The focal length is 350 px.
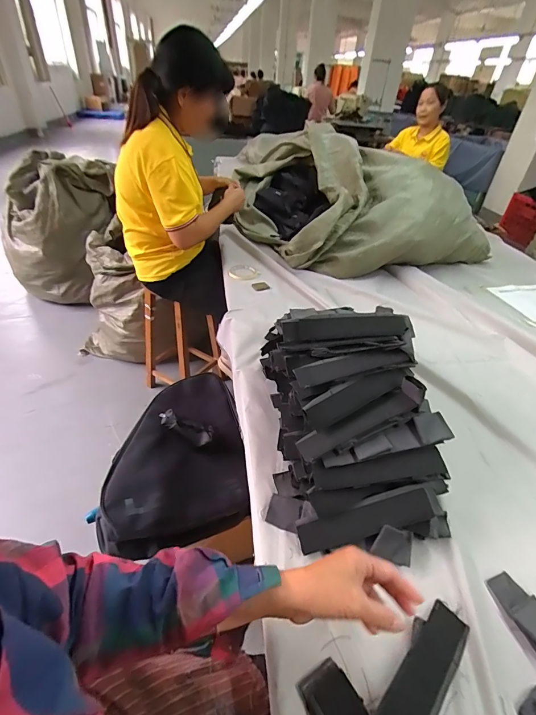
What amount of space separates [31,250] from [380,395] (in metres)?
2.289

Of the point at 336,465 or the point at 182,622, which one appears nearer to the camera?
the point at 182,622

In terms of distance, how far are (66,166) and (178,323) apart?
4.453 ft

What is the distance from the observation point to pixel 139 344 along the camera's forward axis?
1.738 m

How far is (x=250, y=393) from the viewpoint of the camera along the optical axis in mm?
720

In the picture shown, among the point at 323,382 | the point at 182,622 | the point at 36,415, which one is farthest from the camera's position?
the point at 36,415

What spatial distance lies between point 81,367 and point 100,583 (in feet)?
5.874

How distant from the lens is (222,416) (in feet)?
3.302

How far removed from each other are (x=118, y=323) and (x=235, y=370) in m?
1.124

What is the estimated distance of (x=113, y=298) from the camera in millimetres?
1637

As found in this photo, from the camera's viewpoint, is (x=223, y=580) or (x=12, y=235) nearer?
(x=223, y=580)

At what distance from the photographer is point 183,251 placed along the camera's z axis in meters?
1.192

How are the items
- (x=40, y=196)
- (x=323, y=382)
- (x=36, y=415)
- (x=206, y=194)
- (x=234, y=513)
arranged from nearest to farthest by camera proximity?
1. (x=323, y=382)
2. (x=234, y=513)
3. (x=206, y=194)
4. (x=36, y=415)
5. (x=40, y=196)

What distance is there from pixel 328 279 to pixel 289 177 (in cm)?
60.2

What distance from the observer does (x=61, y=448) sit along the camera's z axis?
150.4 centimetres

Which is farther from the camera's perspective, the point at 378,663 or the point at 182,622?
the point at 378,663

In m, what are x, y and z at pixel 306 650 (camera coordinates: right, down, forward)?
(0.044, 0.334, 0.402)

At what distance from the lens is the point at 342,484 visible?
48.8 centimetres

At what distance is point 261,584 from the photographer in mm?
321

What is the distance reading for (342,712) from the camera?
0.353 meters

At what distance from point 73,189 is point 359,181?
5.623 ft

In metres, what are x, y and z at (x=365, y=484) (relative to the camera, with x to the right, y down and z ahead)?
(0.135, 0.176, 0.488)

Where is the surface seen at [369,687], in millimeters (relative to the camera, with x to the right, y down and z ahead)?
(108, 352, 377)
